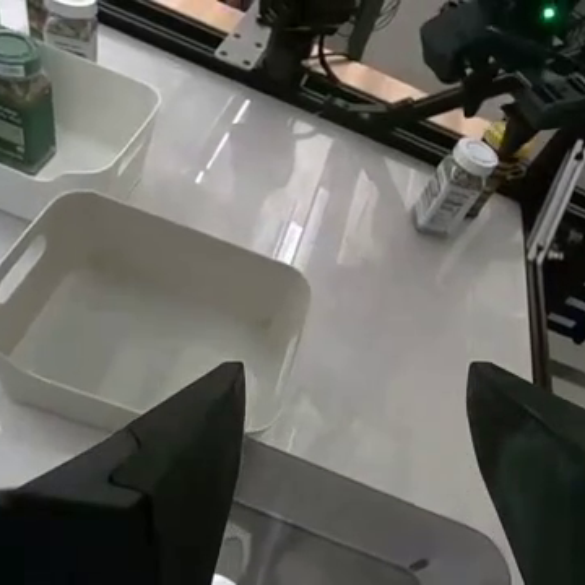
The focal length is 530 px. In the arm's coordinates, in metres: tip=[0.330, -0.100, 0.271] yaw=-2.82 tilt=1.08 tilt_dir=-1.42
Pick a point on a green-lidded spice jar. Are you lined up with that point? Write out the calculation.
Green-lidded spice jar: pixel (12, 75)
Spot straight below the gripper: below the image
Error right in the image: about -0.196 m
Error up in the image: about 0.322 m
Image right, in the arm's axes = (cos(yaw), sin(yaw)) = (cos(-2.82), sin(-2.82)) = (-0.949, -0.316)
Image up, in the arm's axes = (-sin(yaw), cos(yaw)) = (0.316, -0.949)
Move = error right * image right + error up * image up = -0.196 * (-0.949, -0.316) + 0.322 * (0.316, -0.949) = (0.288, -0.244) m
New position = tip + move = (0.330, -0.100) + (0.288, -0.244) = (0.618, -0.344) m
Distance to move = sqrt(0.288^2 + (-0.244)^2) = 0.377 m
Lined up (within 0.02 m)? 0.377 >= 0.02, so no
